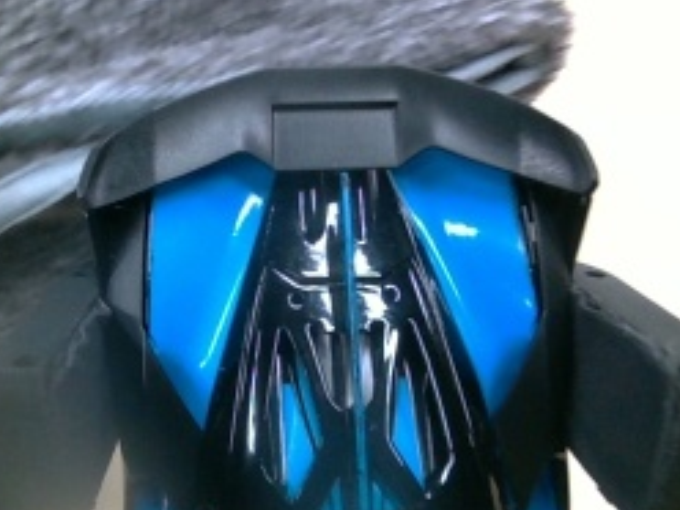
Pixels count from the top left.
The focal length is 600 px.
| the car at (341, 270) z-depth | 7.6 cm. |
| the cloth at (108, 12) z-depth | 9.3 cm. |
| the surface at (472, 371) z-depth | 7.5 cm. |
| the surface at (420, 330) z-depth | 7.5 cm. |
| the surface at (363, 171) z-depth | 7.8 cm. |
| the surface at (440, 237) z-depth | 7.7 cm. |
